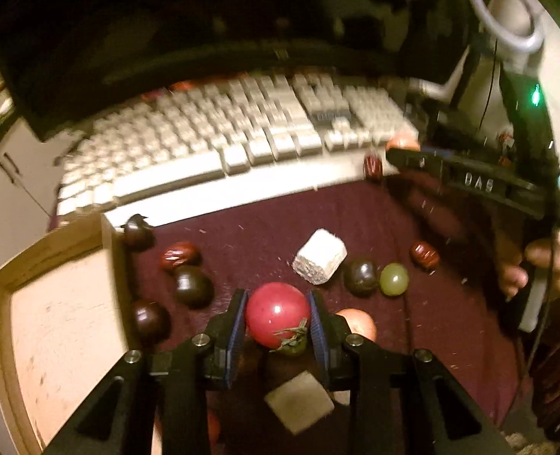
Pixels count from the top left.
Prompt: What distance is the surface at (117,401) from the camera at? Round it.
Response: About 4cm.

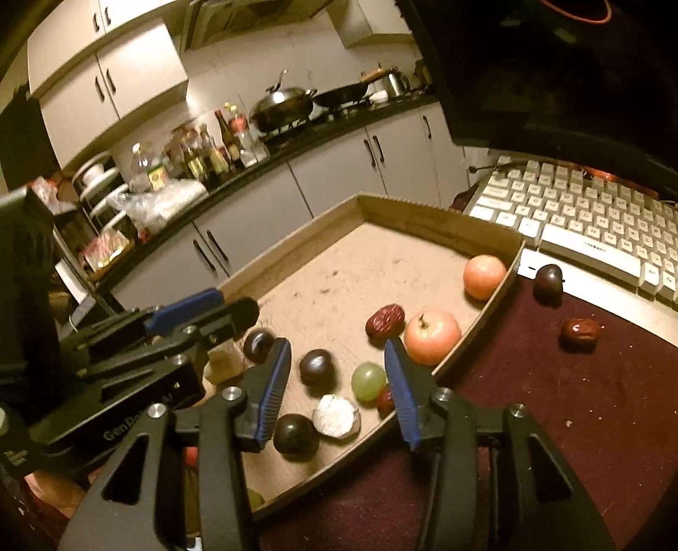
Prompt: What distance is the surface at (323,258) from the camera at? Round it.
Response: About 28cm.

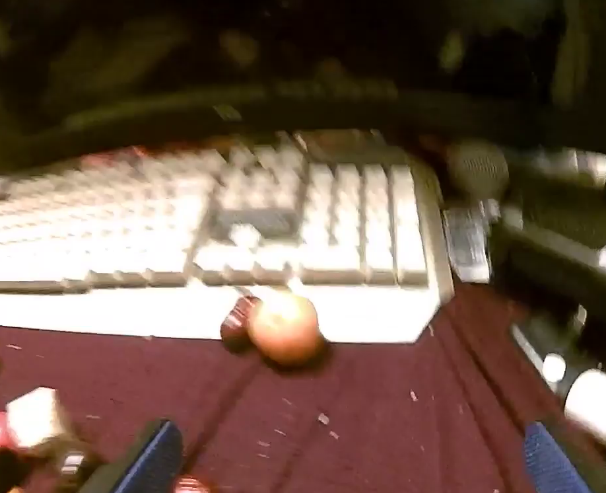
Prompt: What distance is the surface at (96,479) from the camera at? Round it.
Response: About 7cm.

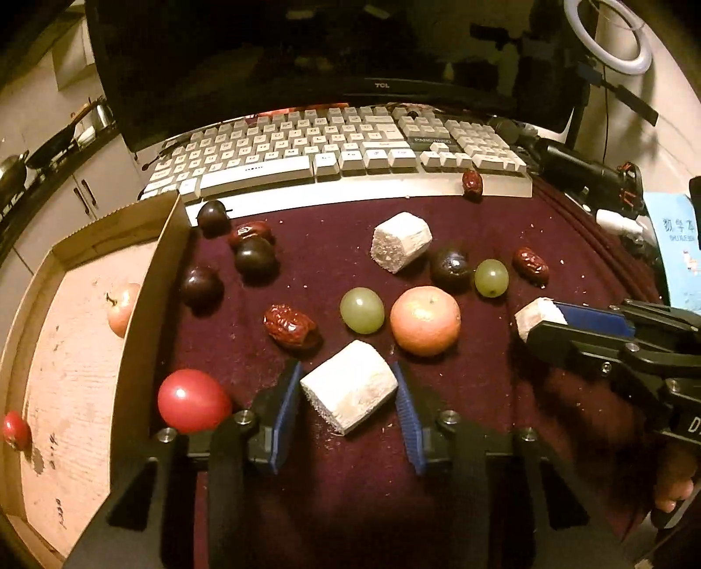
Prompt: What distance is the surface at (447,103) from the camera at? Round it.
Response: About 28cm.

